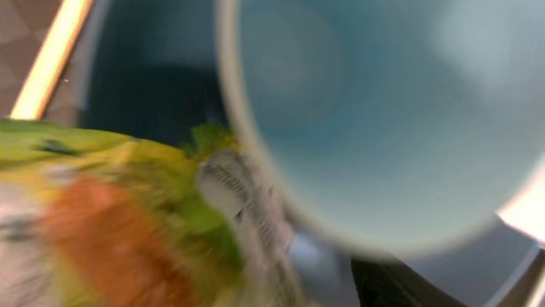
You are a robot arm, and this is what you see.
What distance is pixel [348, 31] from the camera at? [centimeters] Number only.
12.9

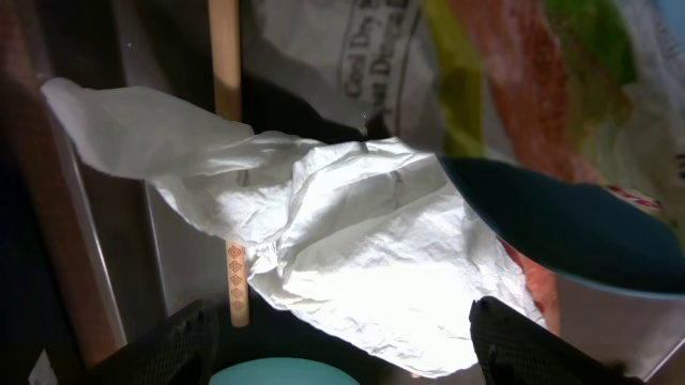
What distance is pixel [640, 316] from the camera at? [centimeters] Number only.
17.9

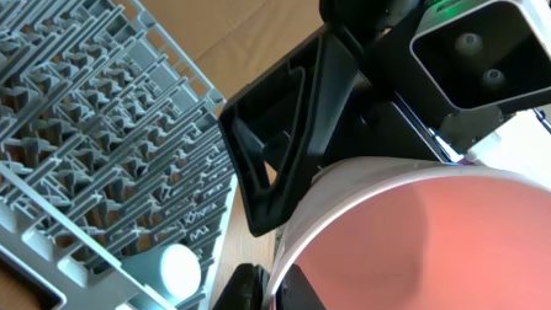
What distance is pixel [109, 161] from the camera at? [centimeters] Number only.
54.0

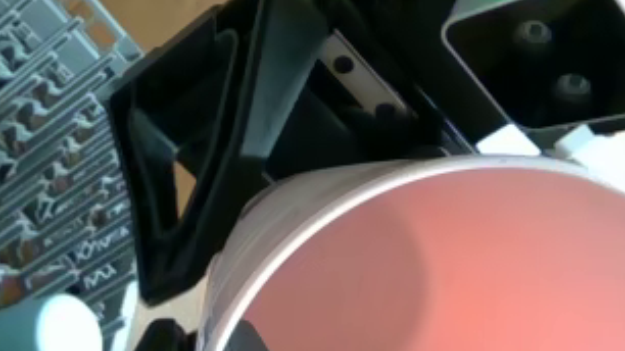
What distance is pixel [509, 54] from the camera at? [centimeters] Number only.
17.2

